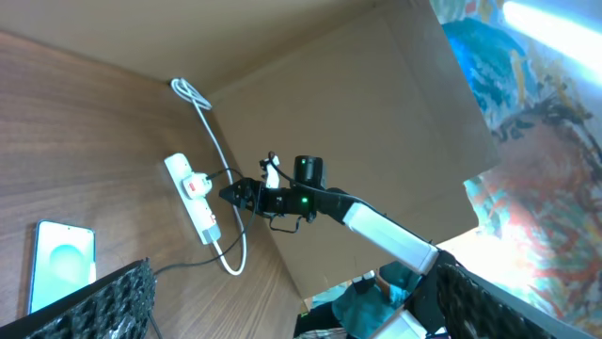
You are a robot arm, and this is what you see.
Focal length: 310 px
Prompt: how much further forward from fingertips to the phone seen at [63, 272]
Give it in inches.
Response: 7.2 in.

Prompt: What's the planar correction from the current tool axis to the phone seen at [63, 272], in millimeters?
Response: 269 mm to the left, 181 mm down.

